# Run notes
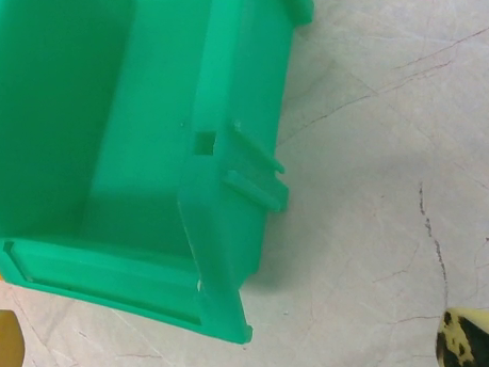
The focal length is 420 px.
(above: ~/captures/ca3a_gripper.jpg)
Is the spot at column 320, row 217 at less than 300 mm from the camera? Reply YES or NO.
YES
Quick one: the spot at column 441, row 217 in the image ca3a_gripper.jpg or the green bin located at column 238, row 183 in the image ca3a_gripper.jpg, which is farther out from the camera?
The spot at column 441, row 217 in the image ca3a_gripper.jpg
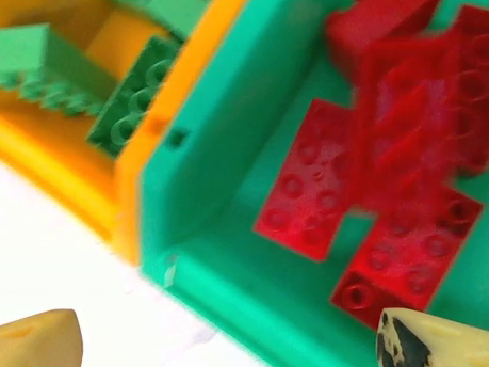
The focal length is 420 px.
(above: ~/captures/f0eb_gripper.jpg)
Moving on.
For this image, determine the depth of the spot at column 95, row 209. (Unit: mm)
Around 175 mm
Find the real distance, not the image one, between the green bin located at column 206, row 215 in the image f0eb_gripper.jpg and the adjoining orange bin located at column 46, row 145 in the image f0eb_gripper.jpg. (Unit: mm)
Around 81 mm
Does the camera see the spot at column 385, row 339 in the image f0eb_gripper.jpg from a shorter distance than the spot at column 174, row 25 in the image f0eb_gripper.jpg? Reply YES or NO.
YES
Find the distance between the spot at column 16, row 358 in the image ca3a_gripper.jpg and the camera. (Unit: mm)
Around 90 mm
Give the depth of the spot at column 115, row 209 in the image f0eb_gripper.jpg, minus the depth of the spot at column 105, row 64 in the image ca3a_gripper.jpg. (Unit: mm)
-54 mm
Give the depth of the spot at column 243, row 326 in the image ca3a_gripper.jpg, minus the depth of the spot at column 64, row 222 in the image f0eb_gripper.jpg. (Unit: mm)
-87 mm
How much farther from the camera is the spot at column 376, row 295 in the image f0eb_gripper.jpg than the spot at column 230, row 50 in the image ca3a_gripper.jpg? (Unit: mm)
49 mm
